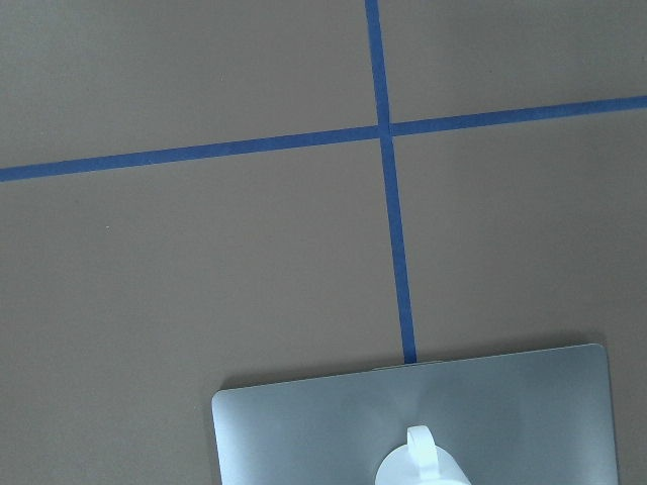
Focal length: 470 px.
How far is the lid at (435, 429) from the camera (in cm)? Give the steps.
Real size ≈ 30.6 cm
Opposite edges: (217, 449), (612, 413)
Apparent size = √((612 − 217)² + (449 − 413)²) = 397 px
Depth = focal length × real size ÷ apparent size = 470 × 30.6 ÷ 397 = 36.2 cm
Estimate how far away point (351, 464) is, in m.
0.362
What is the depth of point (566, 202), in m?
0.367
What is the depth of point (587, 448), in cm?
36.0
